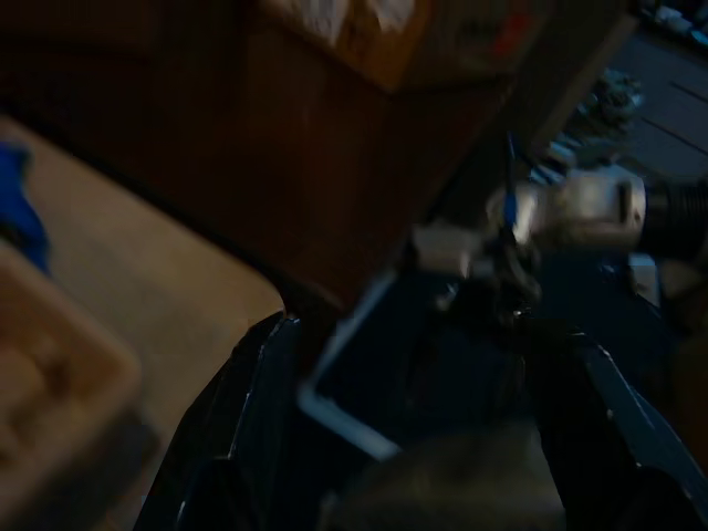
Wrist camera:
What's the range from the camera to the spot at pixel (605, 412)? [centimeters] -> 7.2
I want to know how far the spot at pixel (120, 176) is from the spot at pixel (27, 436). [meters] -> 0.197
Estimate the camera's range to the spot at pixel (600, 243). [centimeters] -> 36.3
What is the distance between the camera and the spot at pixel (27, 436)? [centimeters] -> 14.9
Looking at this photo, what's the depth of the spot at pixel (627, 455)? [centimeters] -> 6.7
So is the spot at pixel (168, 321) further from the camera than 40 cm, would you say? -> no
